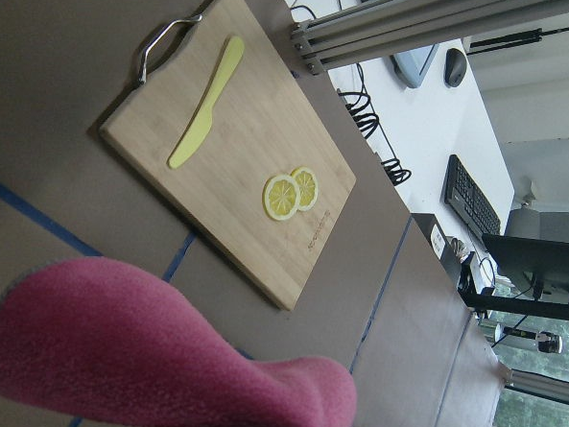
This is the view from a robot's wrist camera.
Question: What distance separates the spot at pixel <169, 73> from the spot at pixel <132, 247>? [centimeters] Leave out the unit.
Answer: 17.5

Question: How far away from the viewer does the spot at pixel <169, 73> sit? [centimeters] Leave out the unit.
Answer: 44.1

Question: If you stretched a string from the spot at pixel <181, 21> straight to the spot at pixel <285, 320>, how long would it be? [centimeters] Leave out the unit.
Answer: 38.5

Question: I'm trying to tell which is farther from the camera, the spot at pixel <11, 302> or the spot at pixel <181, 21>.
Answer: spot at pixel <181, 21>

Question: Which one's further back, the spot at pixel <285, 320> or the spot at pixel <551, 14>?
Answer: spot at pixel <285, 320>

Question: Distance, the spot at pixel <11, 302> to the spot at pixel <82, 196>? [centimeters] Leave out the unit.
Answer: 26.5

Question: How far does the spot at pixel <132, 247> lie from the point of view of this shot? [centimeters] Leave out the unit.
Answer: 43.3

